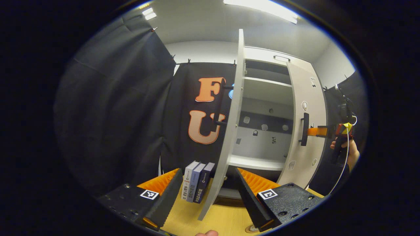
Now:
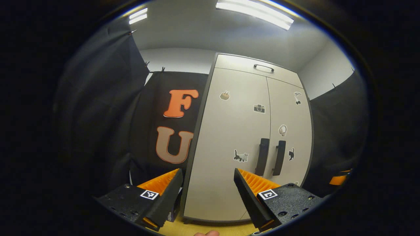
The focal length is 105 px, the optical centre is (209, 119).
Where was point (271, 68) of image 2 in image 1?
[288, 59]
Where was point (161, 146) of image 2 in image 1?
[194, 128]
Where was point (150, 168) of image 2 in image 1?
[180, 150]
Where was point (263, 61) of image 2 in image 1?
[280, 53]
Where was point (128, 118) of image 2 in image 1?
[161, 104]
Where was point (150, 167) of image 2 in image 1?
[180, 149]
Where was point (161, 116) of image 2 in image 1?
[193, 101]
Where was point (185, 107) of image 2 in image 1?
[215, 92]
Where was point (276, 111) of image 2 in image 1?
[294, 92]
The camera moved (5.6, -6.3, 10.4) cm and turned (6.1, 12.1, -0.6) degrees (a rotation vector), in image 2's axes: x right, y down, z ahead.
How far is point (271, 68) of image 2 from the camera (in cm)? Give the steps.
Match in image 1: (288, 59)
Lens distortion: too large to triangulate
Estimated depth ≈ 42.7 cm
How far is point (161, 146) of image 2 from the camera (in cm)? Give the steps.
Match in image 1: (194, 128)
Lens distortion: too large to triangulate
Estimated depth ≈ 79.0 cm
